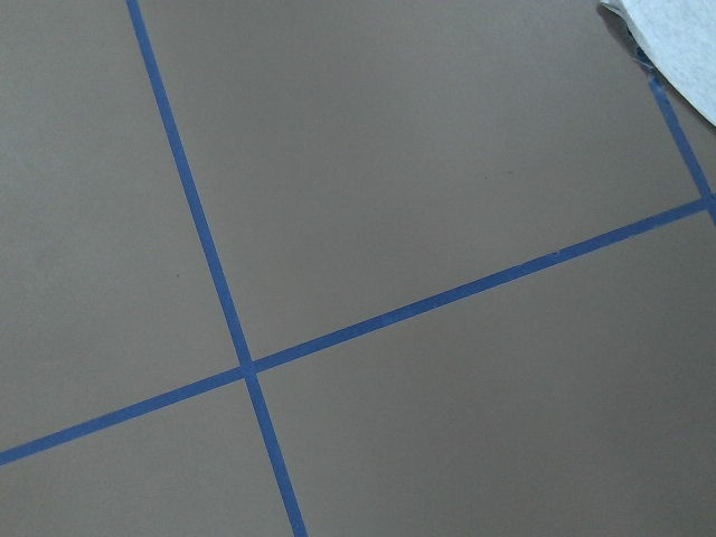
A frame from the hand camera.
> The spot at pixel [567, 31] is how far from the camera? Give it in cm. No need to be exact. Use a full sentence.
From where the picture was taken, the spot at pixel [567, 31] is about 45 cm away.
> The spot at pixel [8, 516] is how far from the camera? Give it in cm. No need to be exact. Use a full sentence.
From where the picture was taken, the spot at pixel [8, 516] is about 42 cm away.
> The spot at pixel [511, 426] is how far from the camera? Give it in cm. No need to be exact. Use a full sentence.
From where the picture was taken, the spot at pixel [511, 426] is about 41 cm away.
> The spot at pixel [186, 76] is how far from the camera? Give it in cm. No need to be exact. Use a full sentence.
From where the picture was taken, the spot at pixel [186, 76] is about 46 cm away.
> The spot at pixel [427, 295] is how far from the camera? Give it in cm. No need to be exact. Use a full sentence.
From where the picture was taken, the spot at pixel [427, 295] is about 43 cm away.
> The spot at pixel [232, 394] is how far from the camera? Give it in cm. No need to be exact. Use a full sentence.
From where the picture was taken, the spot at pixel [232, 394] is about 42 cm away.
